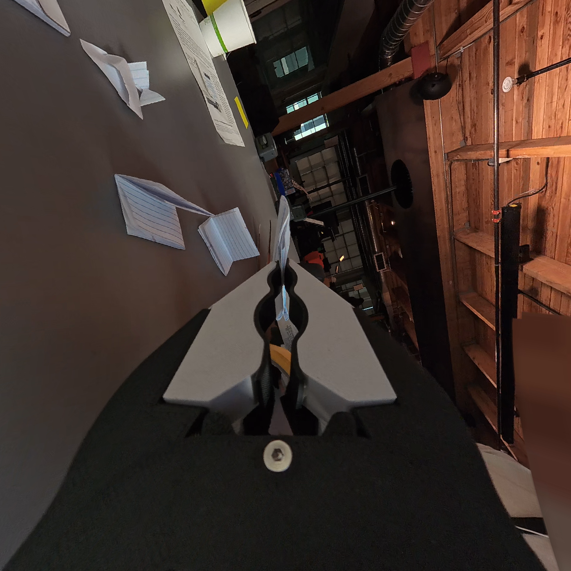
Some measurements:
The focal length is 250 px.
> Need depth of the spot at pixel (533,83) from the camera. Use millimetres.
2374
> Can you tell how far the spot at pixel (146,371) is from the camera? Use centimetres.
7.2
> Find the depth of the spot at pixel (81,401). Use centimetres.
11.6
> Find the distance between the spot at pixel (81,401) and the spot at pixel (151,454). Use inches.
3.8
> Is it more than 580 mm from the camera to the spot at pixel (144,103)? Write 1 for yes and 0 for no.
0
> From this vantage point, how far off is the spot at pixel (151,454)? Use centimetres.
5.1
